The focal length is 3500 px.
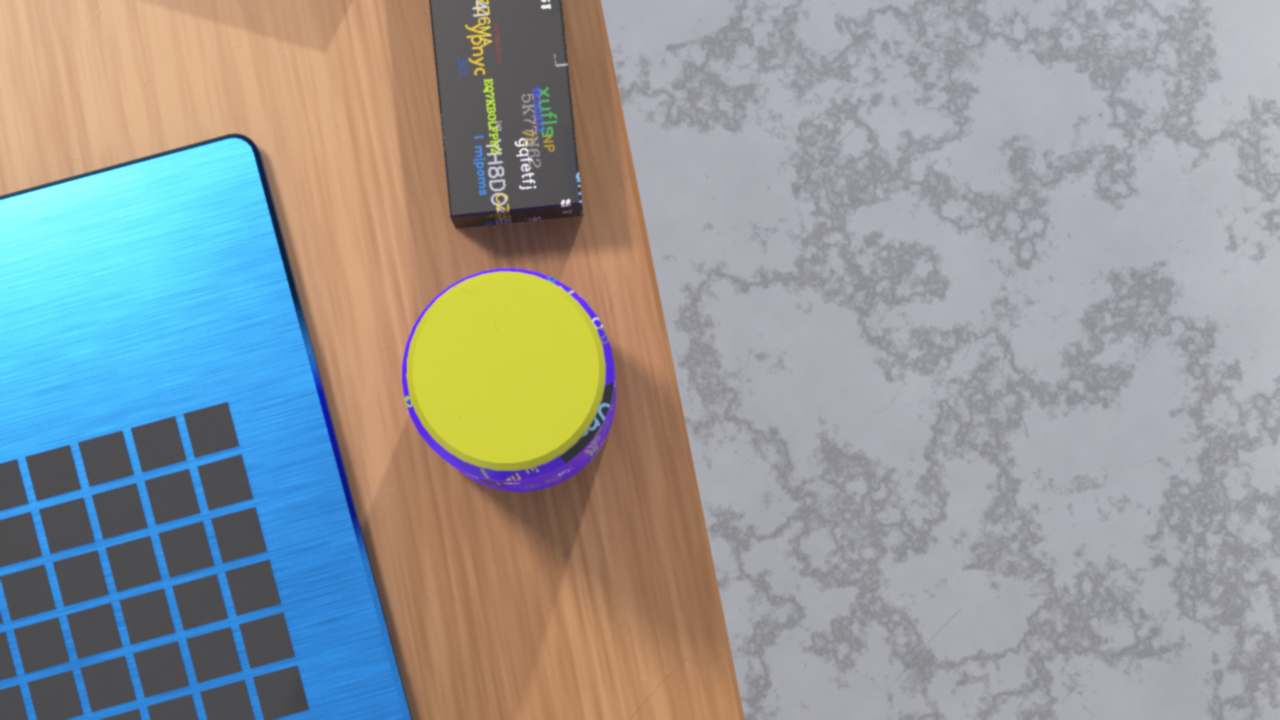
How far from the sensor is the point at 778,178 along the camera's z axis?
206.3 centimetres

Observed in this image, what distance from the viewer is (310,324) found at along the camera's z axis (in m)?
1.237

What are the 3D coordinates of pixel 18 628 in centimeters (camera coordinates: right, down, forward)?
(-21.6, 9.3, 121.7)

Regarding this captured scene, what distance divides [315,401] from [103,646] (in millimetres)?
112

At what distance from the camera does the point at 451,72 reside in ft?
3.959

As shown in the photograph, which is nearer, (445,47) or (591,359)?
(591,359)

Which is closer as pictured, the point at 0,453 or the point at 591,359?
the point at 591,359

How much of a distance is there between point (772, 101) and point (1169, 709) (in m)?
0.425

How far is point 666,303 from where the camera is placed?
2.058 m

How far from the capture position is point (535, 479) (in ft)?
3.722

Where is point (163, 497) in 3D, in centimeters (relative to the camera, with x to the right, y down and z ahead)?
(-16.6, 4.8, 122.0)

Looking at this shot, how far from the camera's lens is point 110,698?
1215 mm

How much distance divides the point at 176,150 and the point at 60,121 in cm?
4.6

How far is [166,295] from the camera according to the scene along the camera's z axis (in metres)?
1.226

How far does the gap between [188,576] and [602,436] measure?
157 mm

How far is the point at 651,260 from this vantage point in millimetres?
1240

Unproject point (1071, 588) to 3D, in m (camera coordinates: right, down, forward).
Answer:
(0.252, 0.134, 2.046)

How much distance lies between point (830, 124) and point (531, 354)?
3.234 feet

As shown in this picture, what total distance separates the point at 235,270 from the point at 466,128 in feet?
0.320

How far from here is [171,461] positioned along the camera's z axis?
1221mm
